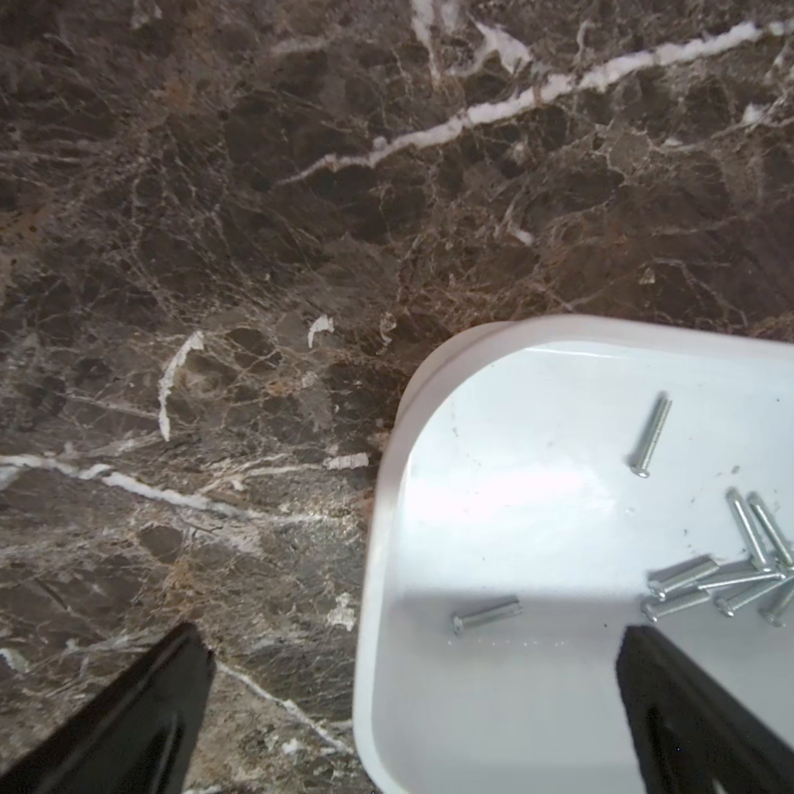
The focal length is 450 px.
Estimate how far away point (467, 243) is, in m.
0.16
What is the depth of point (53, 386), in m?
0.16
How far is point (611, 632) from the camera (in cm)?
21.6
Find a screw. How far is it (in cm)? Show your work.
Pixel: (664, 403)
Edges: (638, 475), (664, 392)
Apparent size = sqrt((664 - 638)^2 + (475 - 392)^2) = 87 px
Real size ≈ 3.5 cm
Depth = focal length * real size / apparent size = 450 * 3.5 / 87 = 18.1 cm
